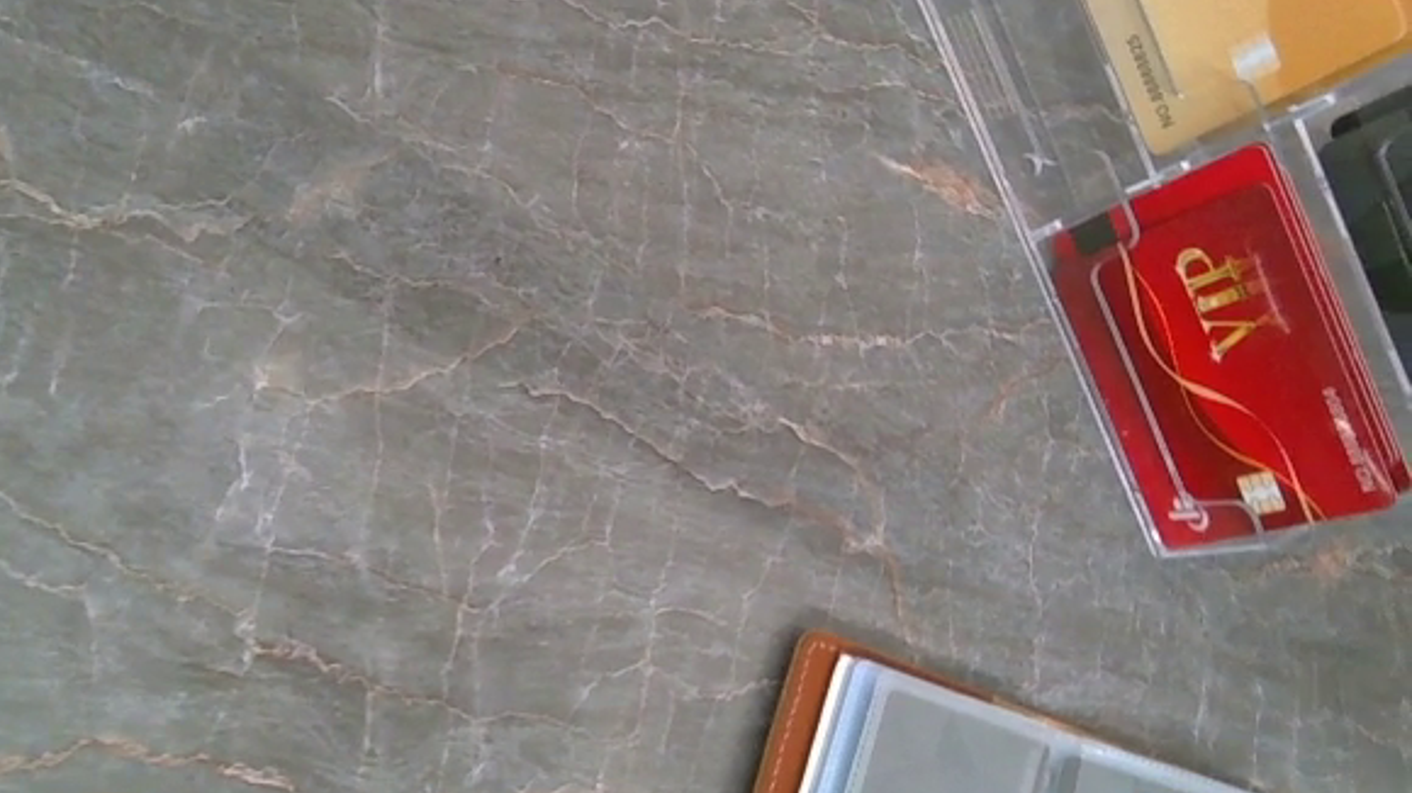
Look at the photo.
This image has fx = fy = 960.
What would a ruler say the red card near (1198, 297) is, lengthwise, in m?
about 0.09m
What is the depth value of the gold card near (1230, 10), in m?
about 0.23m
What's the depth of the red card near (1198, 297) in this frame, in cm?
about 24cm
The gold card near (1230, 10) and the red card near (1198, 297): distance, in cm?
about 7cm
